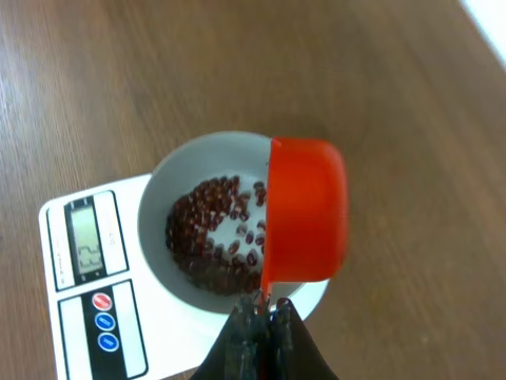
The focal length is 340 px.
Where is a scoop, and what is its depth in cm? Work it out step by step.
Location: (307, 195)
Edge pixels: (265, 215), (347, 220)
Span in the image = √((347 - 265)² + (220 - 215)²) = 82 px
Physical span ≈ 2.4 cm
Distance from the camera = focal length × physical span / span in the image = 340 × 2.4 / 82 = 10.0 cm
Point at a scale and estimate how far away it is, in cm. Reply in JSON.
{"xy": [131, 334], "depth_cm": 24.4}
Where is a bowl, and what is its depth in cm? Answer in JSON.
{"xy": [225, 153], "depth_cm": 24.8}
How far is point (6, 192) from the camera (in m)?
0.287
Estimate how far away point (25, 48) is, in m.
0.335
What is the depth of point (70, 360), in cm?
23.9
